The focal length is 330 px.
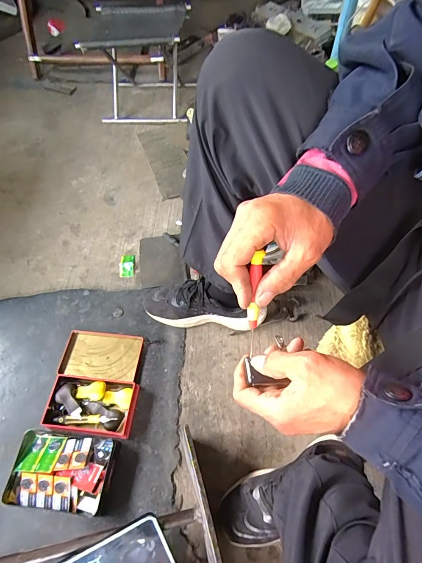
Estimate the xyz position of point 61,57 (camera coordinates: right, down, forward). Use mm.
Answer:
(-490, -728, 1113)

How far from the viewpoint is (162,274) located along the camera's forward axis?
2.578ft

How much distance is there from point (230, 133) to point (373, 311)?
256 millimetres

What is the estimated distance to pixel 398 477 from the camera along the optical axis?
23.0cm

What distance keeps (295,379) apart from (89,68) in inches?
50.53

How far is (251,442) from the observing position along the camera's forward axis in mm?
579

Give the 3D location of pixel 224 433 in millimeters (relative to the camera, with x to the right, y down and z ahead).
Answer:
(25, 283, 591)

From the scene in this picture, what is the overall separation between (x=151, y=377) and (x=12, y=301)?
1.207 feet

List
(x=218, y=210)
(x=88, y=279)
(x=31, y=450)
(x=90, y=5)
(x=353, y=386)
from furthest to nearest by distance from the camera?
(x=90, y=5) → (x=88, y=279) → (x=31, y=450) → (x=218, y=210) → (x=353, y=386)

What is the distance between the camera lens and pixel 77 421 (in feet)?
1.889

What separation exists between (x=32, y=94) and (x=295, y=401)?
4.137ft

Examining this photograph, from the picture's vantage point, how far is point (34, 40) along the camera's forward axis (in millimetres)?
1102

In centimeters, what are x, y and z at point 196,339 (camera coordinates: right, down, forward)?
(-3.1, 12.8, 70.3)

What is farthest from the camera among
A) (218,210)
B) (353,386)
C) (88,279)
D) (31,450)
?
(88,279)

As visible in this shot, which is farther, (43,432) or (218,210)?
(43,432)

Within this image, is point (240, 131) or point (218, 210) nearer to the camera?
point (240, 131)

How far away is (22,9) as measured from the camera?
38.39 inches

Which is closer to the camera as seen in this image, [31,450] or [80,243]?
[31,450]

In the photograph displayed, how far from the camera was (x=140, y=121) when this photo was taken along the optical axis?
1.081 meters

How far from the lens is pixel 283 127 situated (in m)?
0.351

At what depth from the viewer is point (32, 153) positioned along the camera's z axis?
99.3 centimetres

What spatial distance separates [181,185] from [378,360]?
0.744m

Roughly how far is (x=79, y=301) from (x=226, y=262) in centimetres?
56.0
